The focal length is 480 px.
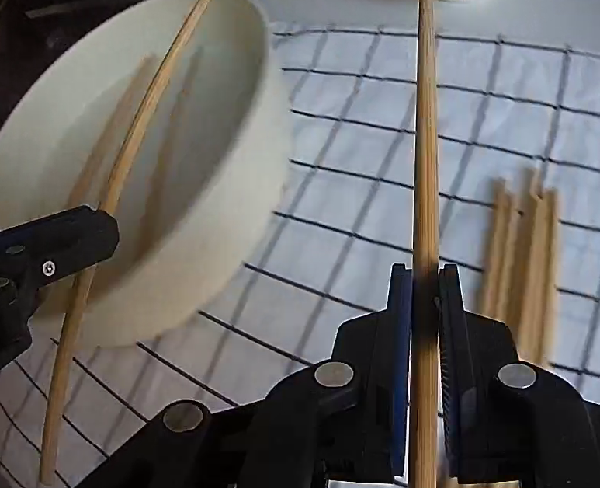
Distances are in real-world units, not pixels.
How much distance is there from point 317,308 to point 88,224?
135mm

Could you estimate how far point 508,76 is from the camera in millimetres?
269

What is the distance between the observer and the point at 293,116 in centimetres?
33.6

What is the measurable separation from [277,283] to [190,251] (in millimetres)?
64

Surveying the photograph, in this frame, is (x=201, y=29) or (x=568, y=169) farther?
(x=201, y=29)

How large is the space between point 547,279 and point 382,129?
0.475ft

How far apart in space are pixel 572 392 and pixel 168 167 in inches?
11.86

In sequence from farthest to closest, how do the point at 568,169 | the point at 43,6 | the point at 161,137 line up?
the point at 43,6, the point at 161,137, the point at 568,169

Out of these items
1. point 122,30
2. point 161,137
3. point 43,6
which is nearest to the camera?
point 161,137

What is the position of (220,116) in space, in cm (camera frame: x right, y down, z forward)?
(-5.9, -8.8, 33.0)

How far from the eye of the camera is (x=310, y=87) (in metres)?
0.34

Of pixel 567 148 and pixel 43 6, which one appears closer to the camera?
pixel 567 148

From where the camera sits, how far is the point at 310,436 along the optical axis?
0.232 ft

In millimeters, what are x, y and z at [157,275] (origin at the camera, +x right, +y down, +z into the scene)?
(-69, 16, 225)

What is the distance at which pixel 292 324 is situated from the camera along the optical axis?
0.26m

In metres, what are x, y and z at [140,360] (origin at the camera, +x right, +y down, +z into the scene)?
(-0.105, 0.076, 0.291)

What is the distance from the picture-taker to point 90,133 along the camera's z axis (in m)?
0.39

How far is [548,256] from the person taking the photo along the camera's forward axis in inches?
8.54

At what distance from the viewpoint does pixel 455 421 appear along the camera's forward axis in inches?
2.92

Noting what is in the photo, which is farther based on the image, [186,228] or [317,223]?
[317,223]

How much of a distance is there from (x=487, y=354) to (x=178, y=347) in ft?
0.76

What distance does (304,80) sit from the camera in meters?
0.35

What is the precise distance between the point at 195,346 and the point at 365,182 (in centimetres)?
14.4
